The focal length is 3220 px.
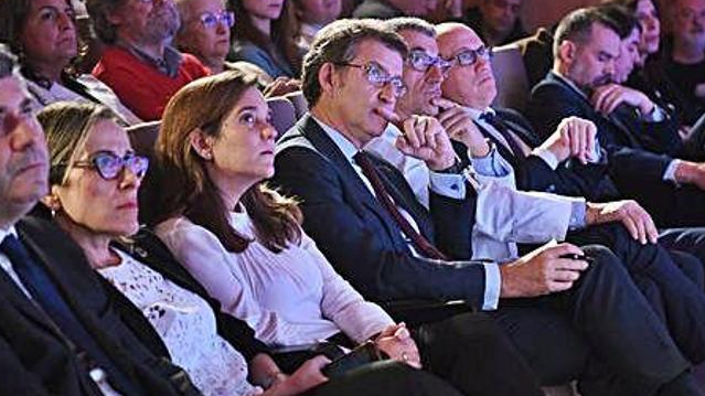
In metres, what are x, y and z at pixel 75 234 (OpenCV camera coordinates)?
(-0.40, 0.05, 4.60)

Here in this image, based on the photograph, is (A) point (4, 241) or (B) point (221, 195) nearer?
(A) point (4, 241)

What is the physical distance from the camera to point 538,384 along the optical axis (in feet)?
17.2

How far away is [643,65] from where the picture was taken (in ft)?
31.6

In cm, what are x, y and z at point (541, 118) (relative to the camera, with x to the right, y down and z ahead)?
(46, -20, 793)

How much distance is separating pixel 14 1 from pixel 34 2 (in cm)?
4

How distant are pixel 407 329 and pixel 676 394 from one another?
69 cm

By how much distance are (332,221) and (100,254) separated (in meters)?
1.01

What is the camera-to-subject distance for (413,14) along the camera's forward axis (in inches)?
380

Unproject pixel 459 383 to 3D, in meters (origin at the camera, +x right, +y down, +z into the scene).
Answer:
(0.17, 0.30, 5.14)

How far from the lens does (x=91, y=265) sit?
4.54 metres

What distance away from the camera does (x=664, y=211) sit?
806 centimetres

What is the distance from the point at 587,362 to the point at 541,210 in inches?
25.6

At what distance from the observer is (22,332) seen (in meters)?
3.87

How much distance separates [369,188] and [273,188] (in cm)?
25

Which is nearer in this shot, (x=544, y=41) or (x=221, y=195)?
(x=221, y=195)

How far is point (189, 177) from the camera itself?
5.15m

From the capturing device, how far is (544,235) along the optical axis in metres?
6.47

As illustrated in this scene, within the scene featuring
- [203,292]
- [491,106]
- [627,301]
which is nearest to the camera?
[203,292]

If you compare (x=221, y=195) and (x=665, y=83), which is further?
(x=665, y=83)

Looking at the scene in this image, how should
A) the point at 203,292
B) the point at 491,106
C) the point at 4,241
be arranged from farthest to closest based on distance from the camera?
the point at 491,106 → the point at 203,292 → the point at 4,241

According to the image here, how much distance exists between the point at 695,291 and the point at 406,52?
77 centimetres

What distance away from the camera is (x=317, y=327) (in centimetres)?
529
